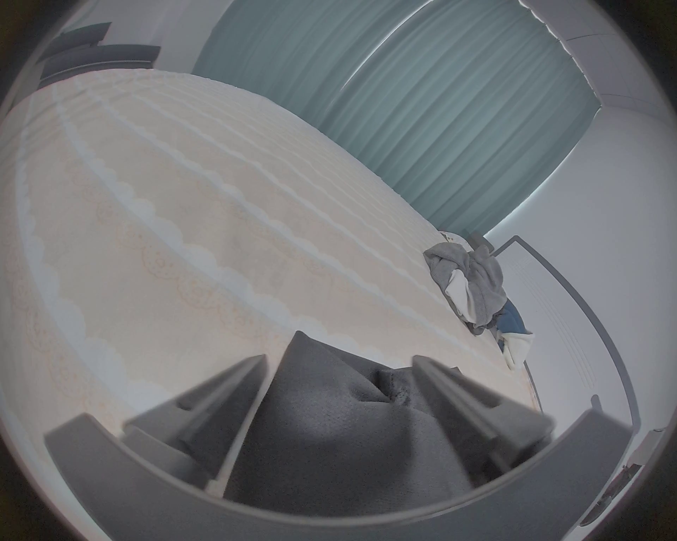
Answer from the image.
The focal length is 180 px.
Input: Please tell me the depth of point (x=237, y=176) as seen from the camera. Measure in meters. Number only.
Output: 0.167
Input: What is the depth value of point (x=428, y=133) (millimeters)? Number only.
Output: 1075
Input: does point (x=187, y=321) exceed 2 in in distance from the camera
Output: Yep.
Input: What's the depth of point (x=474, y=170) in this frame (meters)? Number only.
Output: 1.132
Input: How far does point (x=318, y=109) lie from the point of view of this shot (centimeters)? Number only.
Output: 112.0
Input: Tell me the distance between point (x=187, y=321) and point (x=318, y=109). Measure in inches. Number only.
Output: 65.0
